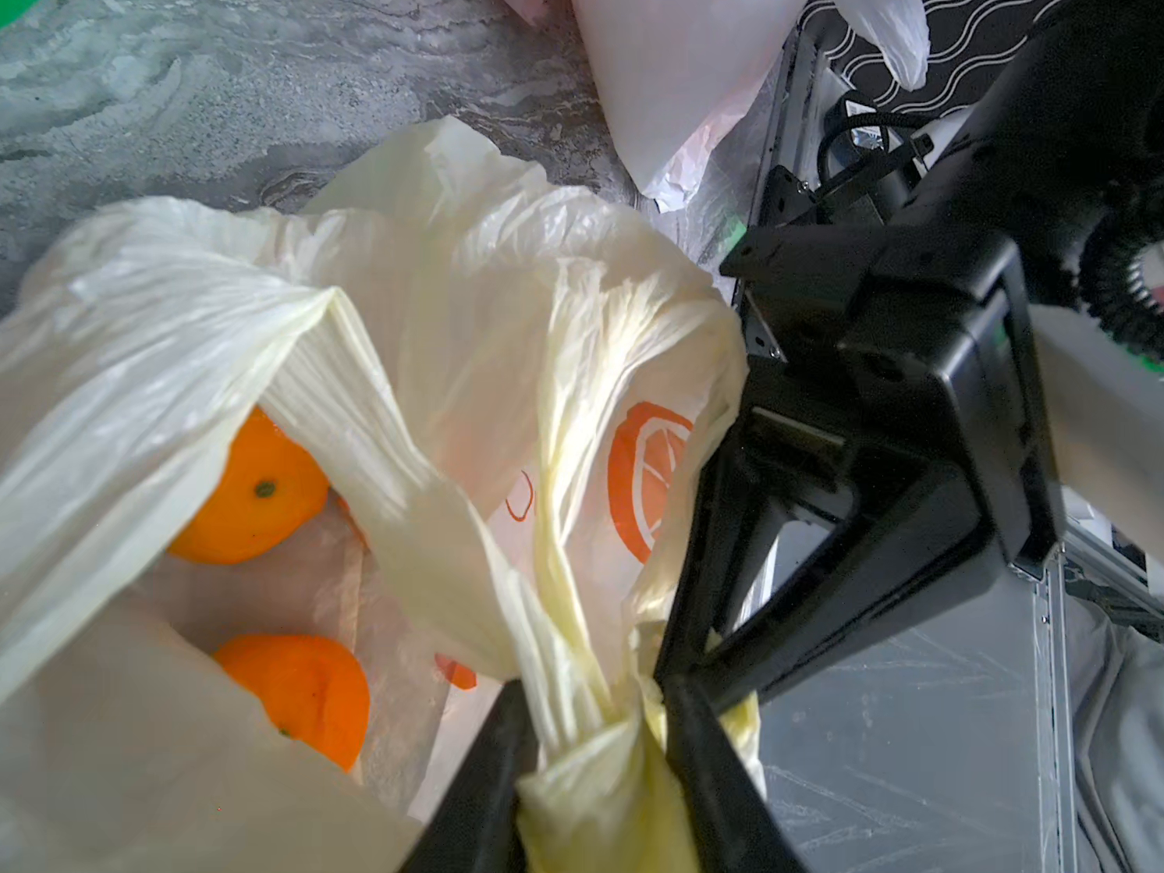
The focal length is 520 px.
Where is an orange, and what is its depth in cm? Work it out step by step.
Location: (301, 672)
Edges: (261, 634), (363, 743)
Span in the image = √((363 - 261)² + (743 - 634)²) = 149 px
True span ≈ 6.4 cm
Depth = focal length · true span / span in the image = 520 · 6.4 / 149 = 22.3 cm
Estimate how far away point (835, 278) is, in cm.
11.0
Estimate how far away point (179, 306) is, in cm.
8.3
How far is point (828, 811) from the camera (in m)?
0.404
